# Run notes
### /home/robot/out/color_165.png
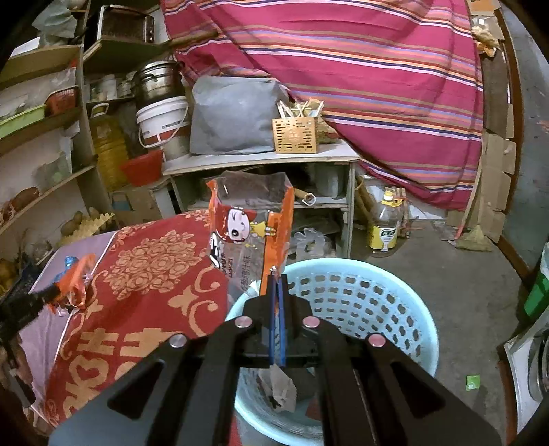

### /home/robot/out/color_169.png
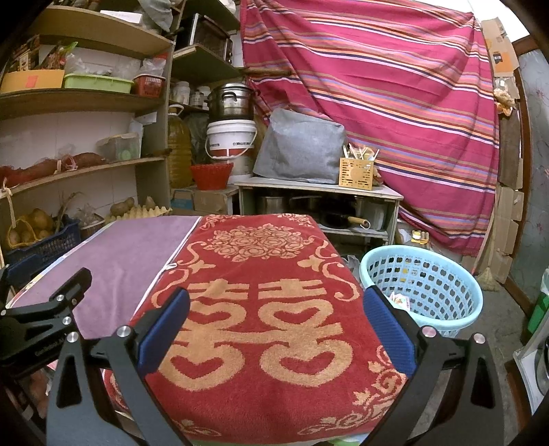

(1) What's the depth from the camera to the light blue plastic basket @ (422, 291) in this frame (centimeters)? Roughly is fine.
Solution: 38 centimeters.
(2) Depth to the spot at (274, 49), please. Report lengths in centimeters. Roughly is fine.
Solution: 102 centimeters.
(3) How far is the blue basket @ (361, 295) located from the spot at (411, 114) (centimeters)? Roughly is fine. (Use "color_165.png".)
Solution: 101 centimeters.
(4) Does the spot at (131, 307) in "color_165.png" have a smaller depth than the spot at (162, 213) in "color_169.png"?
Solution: Yes.
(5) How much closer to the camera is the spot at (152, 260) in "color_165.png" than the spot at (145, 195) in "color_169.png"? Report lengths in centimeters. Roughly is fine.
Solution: 63 centimeters.
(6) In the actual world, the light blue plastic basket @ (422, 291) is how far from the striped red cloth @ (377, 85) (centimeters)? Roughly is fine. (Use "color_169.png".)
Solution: 116 centimeters.
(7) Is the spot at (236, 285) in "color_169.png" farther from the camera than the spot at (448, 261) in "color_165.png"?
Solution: No.
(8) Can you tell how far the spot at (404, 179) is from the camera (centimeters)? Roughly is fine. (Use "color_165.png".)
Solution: 102 centimeters.
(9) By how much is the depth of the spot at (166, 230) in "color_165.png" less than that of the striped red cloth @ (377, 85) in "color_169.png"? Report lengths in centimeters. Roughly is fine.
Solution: 48 centimeters.
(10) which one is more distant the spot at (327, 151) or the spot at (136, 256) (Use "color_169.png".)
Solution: The spot at (327, 151).
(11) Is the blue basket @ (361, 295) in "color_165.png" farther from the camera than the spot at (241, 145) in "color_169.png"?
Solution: No.
